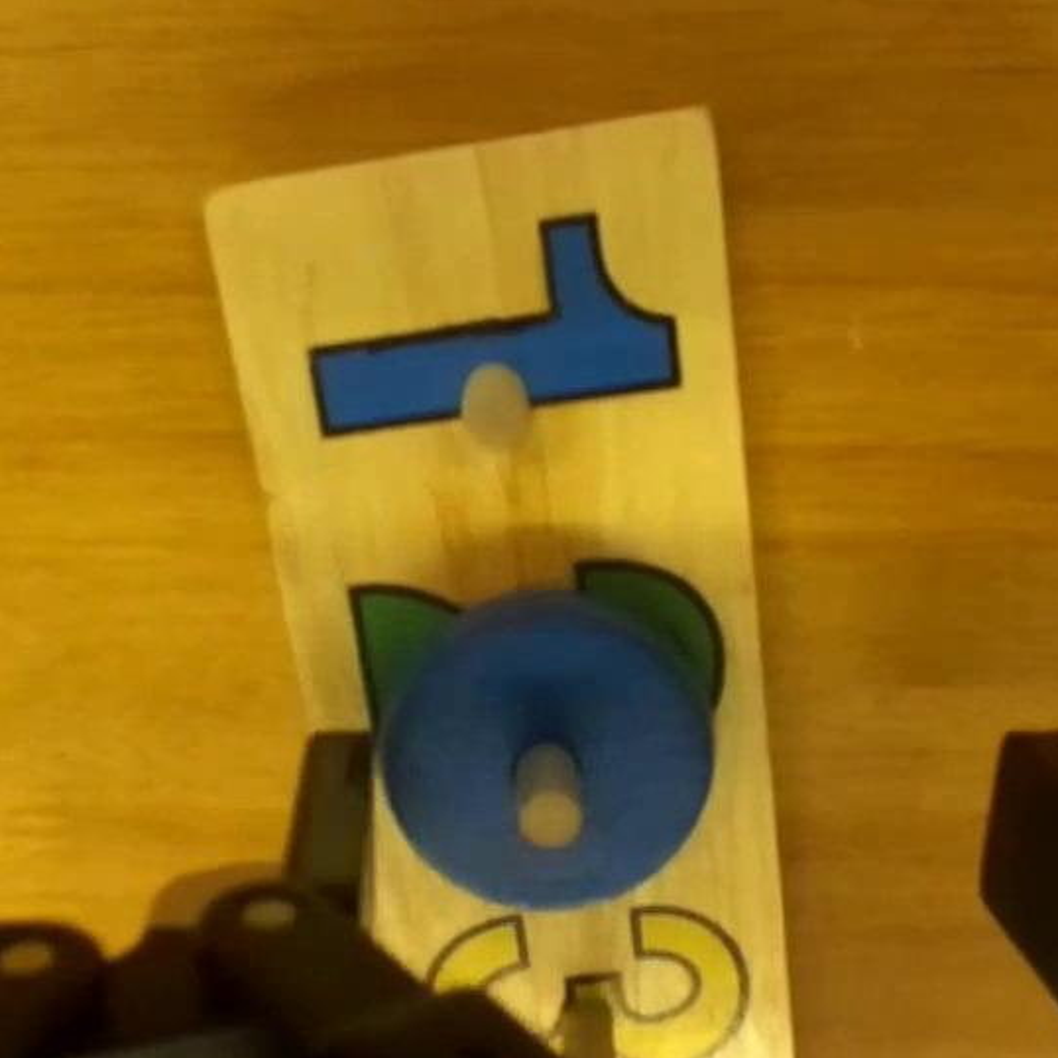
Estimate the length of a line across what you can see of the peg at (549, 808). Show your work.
Physical size ≈ 1.2 cm
Edges: (543, 742), (553, 847)
Apparent size = √((553 - 543)² + (847 - 742)²) = 105 px
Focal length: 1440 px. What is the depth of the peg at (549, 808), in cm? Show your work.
Depth = focal length × physical size / apparent size = 1440 × 1.2 / 105 = 16.5 cm
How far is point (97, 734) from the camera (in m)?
0.186
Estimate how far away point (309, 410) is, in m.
0.166
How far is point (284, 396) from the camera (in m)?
0.166
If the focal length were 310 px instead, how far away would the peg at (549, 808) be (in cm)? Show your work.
Depth = focal length × physical size / apparent size = 310 × 1.2 / 105 = 3.5 cm
